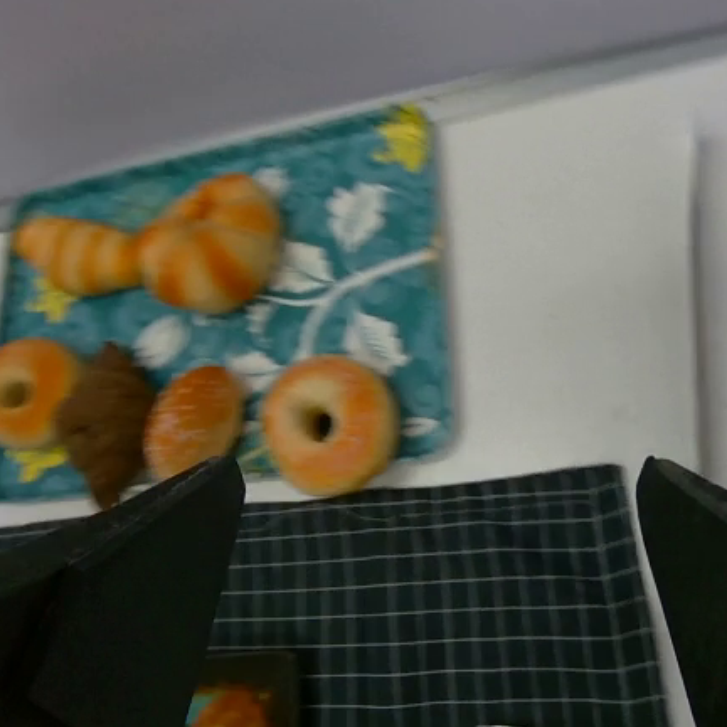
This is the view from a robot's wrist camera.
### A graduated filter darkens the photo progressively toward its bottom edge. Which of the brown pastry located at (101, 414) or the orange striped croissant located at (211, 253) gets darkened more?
The brown pastry

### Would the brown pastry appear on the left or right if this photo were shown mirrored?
Right

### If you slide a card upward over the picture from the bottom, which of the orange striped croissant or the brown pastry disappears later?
The orange striped croissant

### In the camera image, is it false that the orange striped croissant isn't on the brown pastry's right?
Yes

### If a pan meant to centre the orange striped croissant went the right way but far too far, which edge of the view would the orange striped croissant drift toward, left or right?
Right

